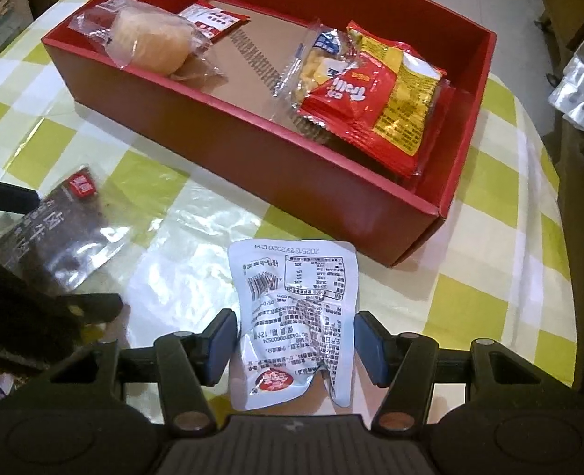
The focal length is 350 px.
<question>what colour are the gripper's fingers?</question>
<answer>the gripper's fingers are black.</answer>
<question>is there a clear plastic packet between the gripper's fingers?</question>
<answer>yes, there is</answer>
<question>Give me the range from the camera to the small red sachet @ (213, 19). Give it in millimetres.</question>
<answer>262 millimeters</answer>
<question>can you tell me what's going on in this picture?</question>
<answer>a black gripper is positioned around a small clear packet on a checked cloth, next to a dark red box holding a few wrapped items.</answer>
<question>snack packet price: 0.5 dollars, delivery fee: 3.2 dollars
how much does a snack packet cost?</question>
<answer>0.5 dollars</answer>
